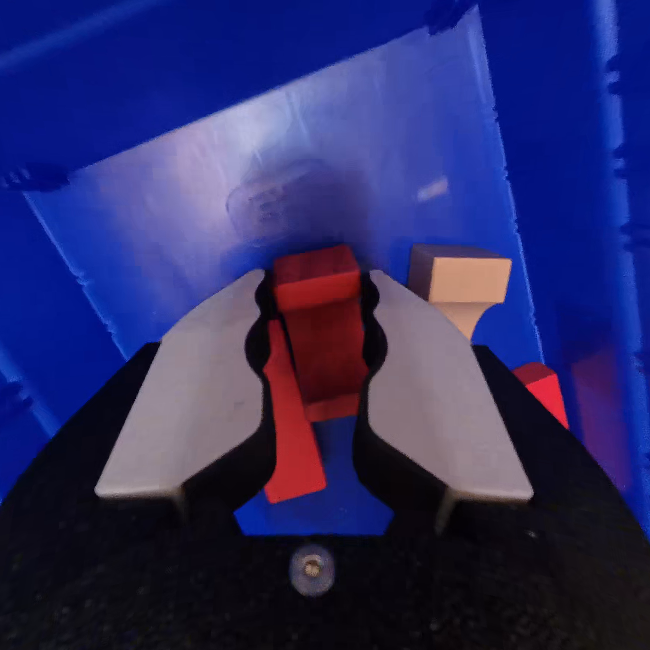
I'd like to know the distance between pixel (261, 461) and pixel (43, 236). (in cm)

Roughly 13.7 centimeters.

How far is pixel (427, 512) from me, looking through this camera? (in cm)

Roughly 6.6 centimeters.

Assess if pixel (12, 183) is at a larger distance from the camera than pixel (43, 236). (yes/no)

No.

What's the difference between how far pixel (472, 102) is and how far pixel (242, 574) is from the camera? (in cm)

Roughly 10.0 centimeters.

Depth to pixel (273, 514), please. (in cm)

Roughly 21.2 centimeters.

Measure the straight-line distance from pixel (12, 183) to pixel (242, 574). (in cm)

Roughly 14.4 centimeters.

